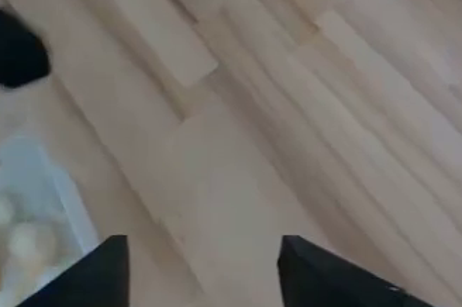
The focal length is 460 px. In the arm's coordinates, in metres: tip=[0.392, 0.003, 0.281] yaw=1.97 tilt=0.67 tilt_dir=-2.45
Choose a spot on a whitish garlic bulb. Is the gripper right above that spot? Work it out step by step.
Whitish garlic bulb: at (31, 238)
Where the gripper would land: (256, 291)
Error right in the image ≈ -0.190 m
Error up in the image ≈ 0.044 m
Image right, in the arm's axes = (cos(yaw), sin(yaw)) = (cos(1.97), sin(1.97)) = (-0.389, 0.921)
Image up, in the arm's axes = (-sin(yaw), cos(yaw)) = (-0.921, -0.389)
Move = error right · image right + error up · image up = -0.190 · (-0.389, 0.921) + 0.044 · (-0.921, -0.389) = (0.033, -0.192) m
New position = tip + move = (0.392, 0.003) + (0.033, -0.192) = (0.425, -0.189) m
Distance to move = √(0.033² + (-0.192)²) = 0.195 m
Lined up (within 0.02 m)? 0.195 ≥ 0.02, so no
